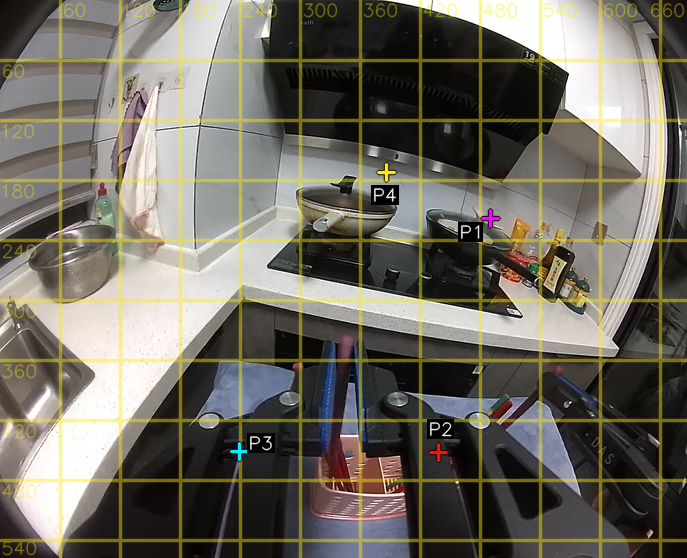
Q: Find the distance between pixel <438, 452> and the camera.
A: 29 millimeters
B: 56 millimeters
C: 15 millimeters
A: B
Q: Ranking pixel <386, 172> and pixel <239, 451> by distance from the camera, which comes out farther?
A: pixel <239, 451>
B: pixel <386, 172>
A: B
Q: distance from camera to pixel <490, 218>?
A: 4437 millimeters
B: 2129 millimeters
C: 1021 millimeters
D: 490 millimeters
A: C
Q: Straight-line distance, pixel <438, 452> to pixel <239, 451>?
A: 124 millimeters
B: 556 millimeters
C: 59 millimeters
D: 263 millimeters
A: C
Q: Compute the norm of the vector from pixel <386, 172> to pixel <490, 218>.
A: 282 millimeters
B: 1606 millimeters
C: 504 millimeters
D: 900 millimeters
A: C
